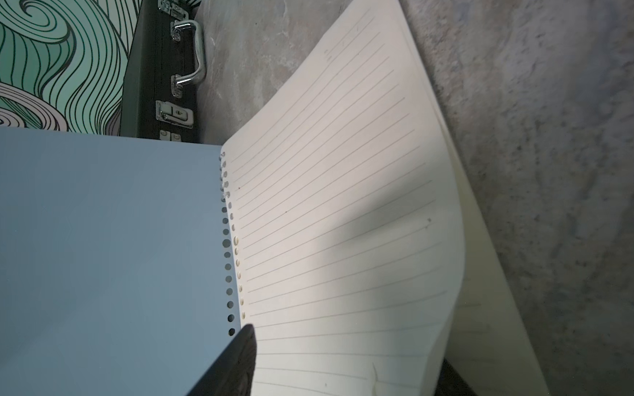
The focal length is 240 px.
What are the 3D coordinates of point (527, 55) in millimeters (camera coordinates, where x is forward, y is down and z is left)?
(84, -47, -74)

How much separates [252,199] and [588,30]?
19.4 cm

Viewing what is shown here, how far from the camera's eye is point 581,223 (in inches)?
2.76

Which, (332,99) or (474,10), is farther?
(332,99)

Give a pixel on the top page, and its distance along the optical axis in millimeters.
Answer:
(341, 230), 130 millimeters

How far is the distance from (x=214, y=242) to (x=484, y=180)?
0.20 metres

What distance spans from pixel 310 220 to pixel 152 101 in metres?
0.27

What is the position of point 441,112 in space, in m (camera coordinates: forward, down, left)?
(0.102, -0.034, -0.053)

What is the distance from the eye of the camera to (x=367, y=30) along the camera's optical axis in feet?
0.44

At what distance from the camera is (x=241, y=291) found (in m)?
0.20

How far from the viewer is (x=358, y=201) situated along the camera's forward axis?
0.407ft

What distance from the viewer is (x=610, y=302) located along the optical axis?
0.06 m

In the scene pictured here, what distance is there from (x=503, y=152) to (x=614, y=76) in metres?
0.03

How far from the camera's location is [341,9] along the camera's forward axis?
0.15 meters

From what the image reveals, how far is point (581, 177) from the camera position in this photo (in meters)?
0.07

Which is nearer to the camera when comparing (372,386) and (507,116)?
(507,116)

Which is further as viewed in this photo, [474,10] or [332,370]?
[332,370]

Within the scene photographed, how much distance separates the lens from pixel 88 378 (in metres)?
0.16
